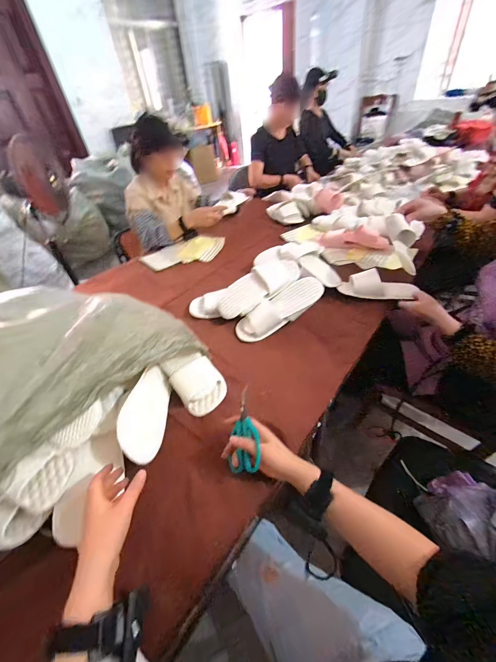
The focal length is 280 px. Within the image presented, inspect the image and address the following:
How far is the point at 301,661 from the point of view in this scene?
0.460 meters

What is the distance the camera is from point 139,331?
58.1 centimetres

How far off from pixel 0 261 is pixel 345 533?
245.8 centimetres

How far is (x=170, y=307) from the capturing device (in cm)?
91.7

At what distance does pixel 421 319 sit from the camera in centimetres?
81.0

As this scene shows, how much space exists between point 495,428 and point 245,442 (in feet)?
2.681

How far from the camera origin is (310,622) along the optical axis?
1.574ft

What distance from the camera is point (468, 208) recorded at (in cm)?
132.5

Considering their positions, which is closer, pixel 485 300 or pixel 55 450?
pixel 55 450

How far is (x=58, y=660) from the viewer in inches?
10.51

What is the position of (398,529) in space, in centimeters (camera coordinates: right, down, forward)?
(21.5, 28.4, 39.4)

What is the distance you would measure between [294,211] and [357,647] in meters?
1.343

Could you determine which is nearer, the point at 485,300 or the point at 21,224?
the point at 485,300

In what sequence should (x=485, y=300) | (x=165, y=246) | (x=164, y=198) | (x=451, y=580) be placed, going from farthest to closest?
(x=164, y=198)
(x=165, y=246)
(x=485, y=300)
(x=451, y=580)

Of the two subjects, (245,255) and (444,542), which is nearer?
(444,542)

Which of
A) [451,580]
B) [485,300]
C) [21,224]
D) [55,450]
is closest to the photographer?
[55,450]

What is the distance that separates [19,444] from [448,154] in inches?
110.20

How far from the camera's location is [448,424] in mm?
941

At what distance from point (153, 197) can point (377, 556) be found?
1.498 metres

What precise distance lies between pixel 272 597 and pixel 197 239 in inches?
43.03

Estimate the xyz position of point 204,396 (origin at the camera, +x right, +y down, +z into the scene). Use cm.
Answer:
(-9.4, 14.4, 60.3)

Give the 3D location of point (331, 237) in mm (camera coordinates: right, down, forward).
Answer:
(327, -366, 1084)

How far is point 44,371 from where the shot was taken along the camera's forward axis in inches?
18.92
